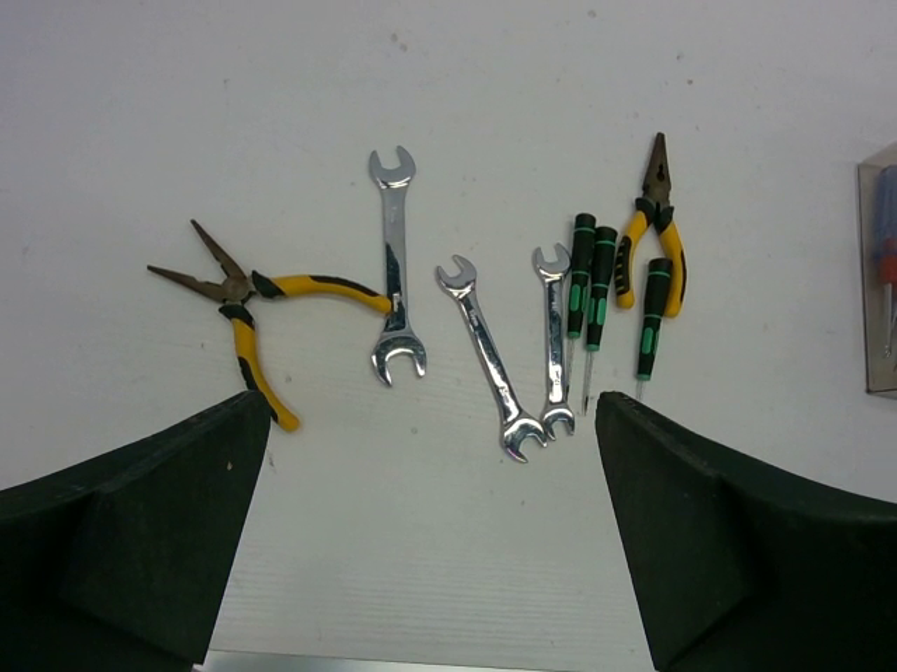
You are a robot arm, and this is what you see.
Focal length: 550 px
**Sideways move to line up with the screwdriver near (606,237), please. (Unit: centimeters)**
12.5 cm right

**The silver wrench near (519,426): nearer than 30 cm to the end effector's fingertips? (Y/N)**
Y

**Compute the distance between the fingertips and the yellow-handled pliers near (238,287). (Unit: centimeters)**
about 25.9 cm

**How much further along its pointing direction must the tool tip go to reach the level of the screwdriver near (606,237) in centimeters?**
about 24.9 cm

